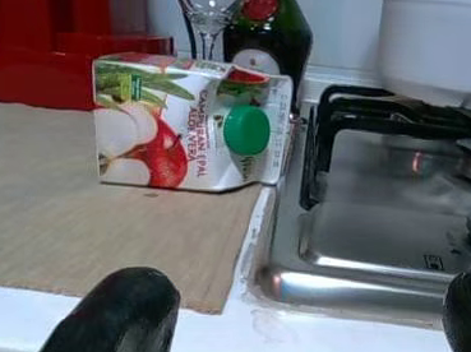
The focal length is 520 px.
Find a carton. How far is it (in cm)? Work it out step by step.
Location: (179, 123)
Opposite edges: (93, 117), (289, 132)
Size in the image = √((289 - 93)² + (132 - 117)²) = 197 px
Real size ≈ 11.4 cm
Distance = focal length × real size / size in the image = 520 × 11.4 / 197 = 30.1 cm
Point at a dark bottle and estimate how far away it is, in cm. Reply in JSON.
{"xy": [269, 23], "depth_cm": 54.1}
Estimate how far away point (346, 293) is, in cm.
19.4
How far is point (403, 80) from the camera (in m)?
0.47
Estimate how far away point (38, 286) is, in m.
0.19
